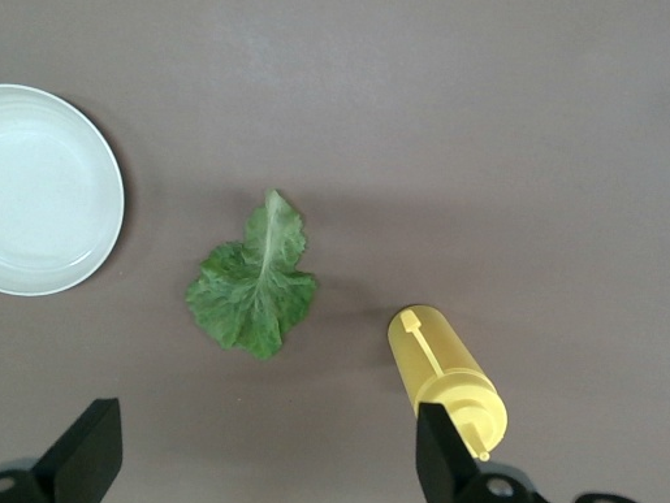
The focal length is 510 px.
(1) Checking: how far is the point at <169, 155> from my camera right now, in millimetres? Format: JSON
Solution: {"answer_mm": 469}
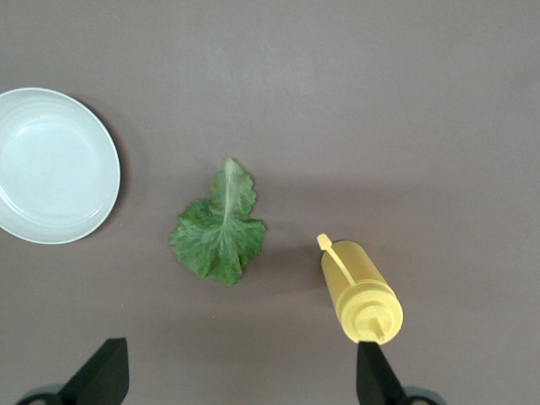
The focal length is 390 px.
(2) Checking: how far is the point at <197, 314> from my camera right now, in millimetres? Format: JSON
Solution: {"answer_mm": 555}
